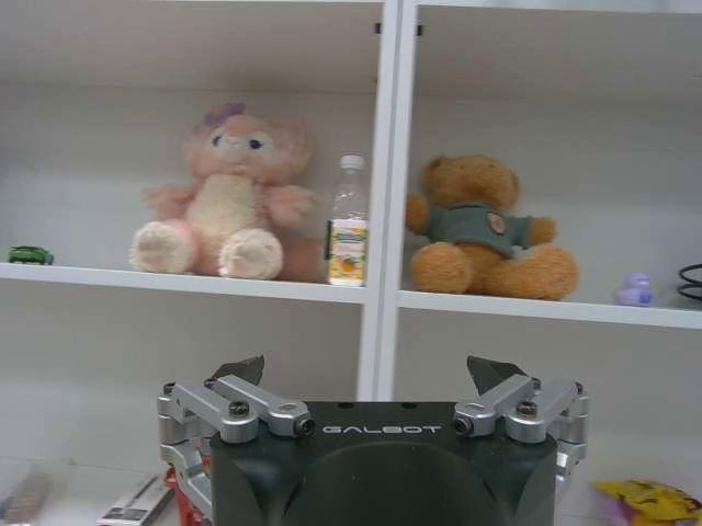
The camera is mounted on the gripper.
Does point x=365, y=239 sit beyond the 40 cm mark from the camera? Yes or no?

Yes.

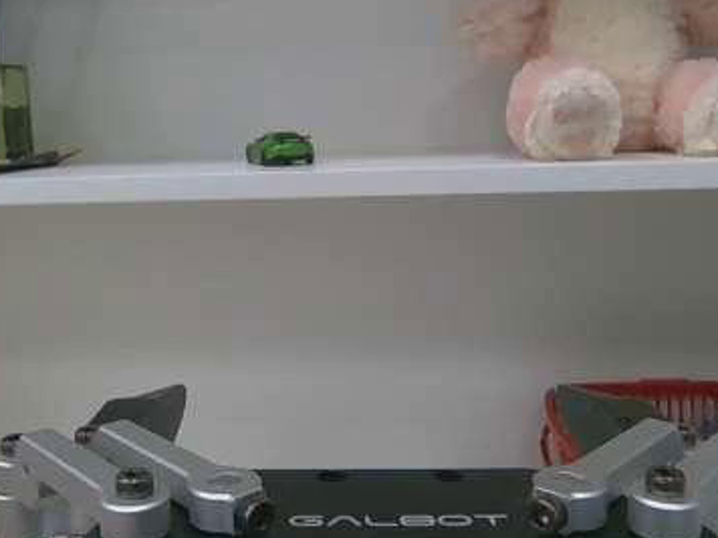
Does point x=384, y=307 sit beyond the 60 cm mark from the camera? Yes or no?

Yes.

